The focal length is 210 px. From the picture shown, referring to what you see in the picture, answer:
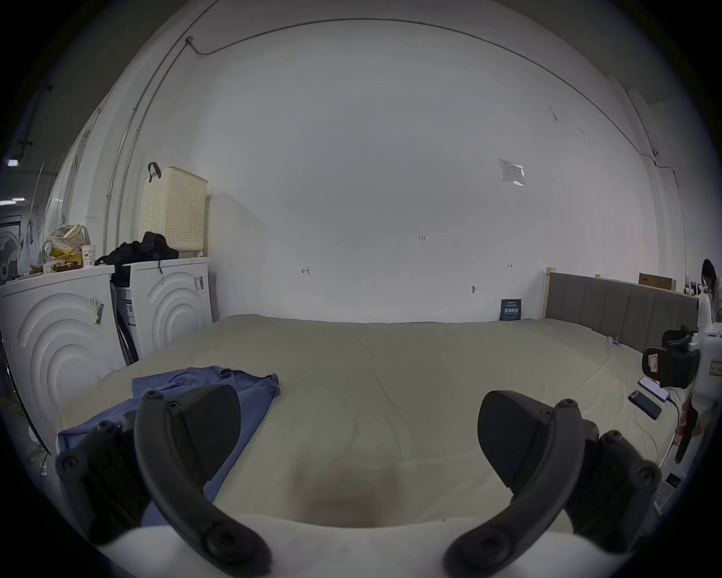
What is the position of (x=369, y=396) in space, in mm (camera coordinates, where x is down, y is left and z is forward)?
(258, -20, 475)

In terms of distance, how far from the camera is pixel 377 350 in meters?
0.762

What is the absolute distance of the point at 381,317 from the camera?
1.197 metres

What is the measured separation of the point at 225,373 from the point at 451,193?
1.352 metres

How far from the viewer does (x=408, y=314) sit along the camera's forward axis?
119.2 cm

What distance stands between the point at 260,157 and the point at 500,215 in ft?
5.078

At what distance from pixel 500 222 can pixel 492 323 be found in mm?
620

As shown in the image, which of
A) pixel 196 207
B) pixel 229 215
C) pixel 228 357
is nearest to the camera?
pixel 228 357

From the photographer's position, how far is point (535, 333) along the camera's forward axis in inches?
32.82

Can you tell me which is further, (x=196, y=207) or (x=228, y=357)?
(x=196, y=207)

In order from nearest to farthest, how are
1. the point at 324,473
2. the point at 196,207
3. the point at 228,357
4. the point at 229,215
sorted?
the point at 324,473
the point at 228,357
the point at 196,207
the point at 229,215

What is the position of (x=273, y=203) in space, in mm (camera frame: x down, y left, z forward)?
(-512, 516, 1122)

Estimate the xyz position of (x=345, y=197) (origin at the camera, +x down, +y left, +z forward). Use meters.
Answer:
(-0.515, 0.091, 1.114)

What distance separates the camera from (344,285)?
1.179m

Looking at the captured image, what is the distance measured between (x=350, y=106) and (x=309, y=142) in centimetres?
36.8

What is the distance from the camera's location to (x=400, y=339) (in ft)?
2.904

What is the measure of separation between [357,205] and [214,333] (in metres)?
0.977

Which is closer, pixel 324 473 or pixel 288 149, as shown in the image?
pixel 324 473

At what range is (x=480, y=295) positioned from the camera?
1173 mm

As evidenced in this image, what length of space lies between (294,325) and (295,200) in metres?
0.699

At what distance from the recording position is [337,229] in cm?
113.9

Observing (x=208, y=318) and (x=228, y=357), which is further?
(x=208, y=318)

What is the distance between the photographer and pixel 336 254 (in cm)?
115.8
